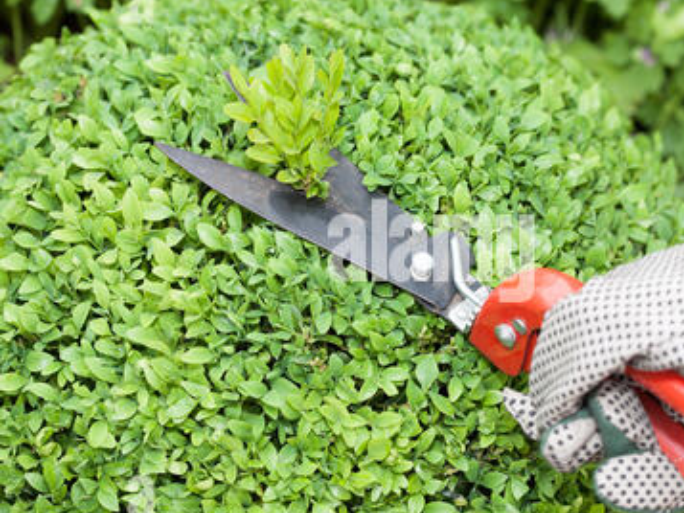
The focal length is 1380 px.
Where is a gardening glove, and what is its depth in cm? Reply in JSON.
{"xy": [612, 401], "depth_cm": 60.6}
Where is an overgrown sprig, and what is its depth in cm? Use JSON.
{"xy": [292, 115], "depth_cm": 62.8}
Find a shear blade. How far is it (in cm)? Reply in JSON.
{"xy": [340, 223], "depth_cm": 65.8}
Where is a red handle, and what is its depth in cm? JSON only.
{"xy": [525, 324], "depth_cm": 63.9}
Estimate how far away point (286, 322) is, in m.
0.644
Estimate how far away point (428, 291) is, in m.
0.651
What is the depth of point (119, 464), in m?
0.645
